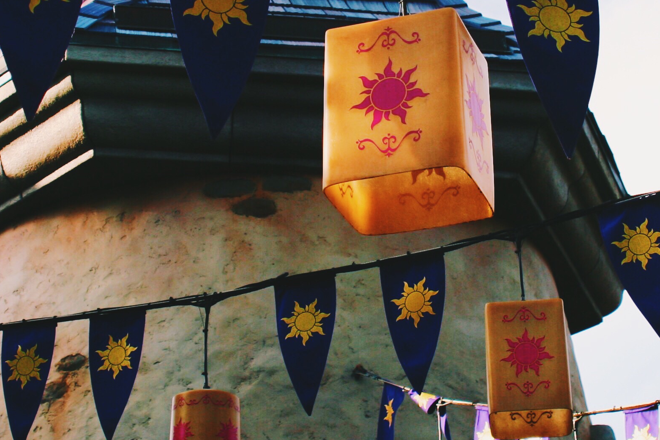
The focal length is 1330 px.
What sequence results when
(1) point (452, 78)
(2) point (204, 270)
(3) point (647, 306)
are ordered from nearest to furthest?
1. (1) point (452, 78)
2. (3) point (647, 306)
3. (2) point (204, 270)

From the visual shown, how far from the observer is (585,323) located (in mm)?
7736

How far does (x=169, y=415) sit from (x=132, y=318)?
0.61 metres

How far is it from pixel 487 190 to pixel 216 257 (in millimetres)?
2968

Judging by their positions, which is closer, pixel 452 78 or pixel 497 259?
pixel 452 78

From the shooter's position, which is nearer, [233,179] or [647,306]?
[647,306]

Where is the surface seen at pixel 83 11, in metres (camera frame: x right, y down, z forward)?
(-1.16, -0.98, 6.23)

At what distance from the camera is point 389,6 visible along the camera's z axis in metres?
6.84

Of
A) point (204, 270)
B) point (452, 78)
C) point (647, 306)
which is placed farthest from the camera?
point (204, 270)

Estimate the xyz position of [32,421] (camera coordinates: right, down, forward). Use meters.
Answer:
(-1.23, 0.83, 5.62)

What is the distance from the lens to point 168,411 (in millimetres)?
5712

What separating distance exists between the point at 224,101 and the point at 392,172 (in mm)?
522

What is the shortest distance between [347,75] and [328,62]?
103 millimetres

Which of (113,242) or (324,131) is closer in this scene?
(324,131)

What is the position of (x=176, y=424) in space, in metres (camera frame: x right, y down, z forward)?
(-0.56, 0.74, 4.92)

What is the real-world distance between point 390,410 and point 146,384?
105 centimetres

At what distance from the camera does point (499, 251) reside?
6526mm

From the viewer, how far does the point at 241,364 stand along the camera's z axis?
228 inches

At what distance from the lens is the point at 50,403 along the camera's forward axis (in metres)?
5.89

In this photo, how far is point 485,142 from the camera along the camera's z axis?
3238 millimetres

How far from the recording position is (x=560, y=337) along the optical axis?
15.7 ft

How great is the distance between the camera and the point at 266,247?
6013mm

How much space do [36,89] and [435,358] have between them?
3.25m
